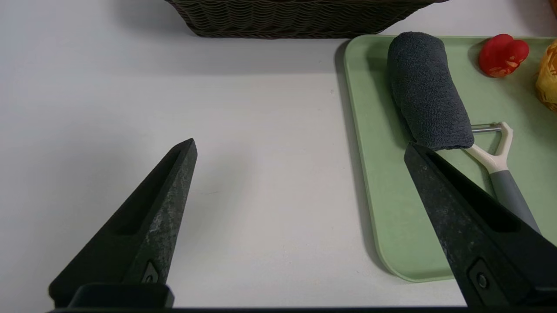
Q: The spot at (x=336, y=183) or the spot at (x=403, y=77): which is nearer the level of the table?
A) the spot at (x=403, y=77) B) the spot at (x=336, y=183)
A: B
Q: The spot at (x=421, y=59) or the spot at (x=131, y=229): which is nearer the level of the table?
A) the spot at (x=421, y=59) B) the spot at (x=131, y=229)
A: A
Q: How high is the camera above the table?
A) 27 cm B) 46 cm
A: A
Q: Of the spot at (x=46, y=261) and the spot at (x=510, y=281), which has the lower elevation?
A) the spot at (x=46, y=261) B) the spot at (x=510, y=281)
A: A
